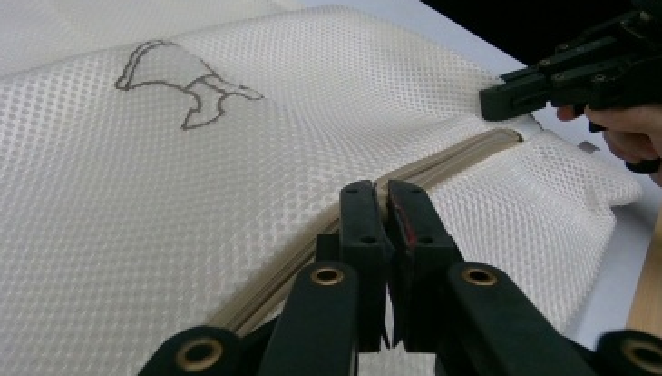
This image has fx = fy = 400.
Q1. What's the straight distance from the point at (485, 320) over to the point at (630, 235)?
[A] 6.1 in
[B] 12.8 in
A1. [B] 12.8 in

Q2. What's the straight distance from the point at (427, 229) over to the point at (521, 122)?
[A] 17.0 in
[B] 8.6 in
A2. [B] 8.6 in

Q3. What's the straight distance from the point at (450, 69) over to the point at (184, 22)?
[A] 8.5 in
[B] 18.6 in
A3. [A] 8.5 in

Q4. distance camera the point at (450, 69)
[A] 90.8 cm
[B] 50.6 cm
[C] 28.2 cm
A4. [C] 28.2 cm

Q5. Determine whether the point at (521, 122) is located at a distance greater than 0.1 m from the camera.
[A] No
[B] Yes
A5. [B] Yes

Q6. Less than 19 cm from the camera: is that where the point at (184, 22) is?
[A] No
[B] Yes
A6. [A] No

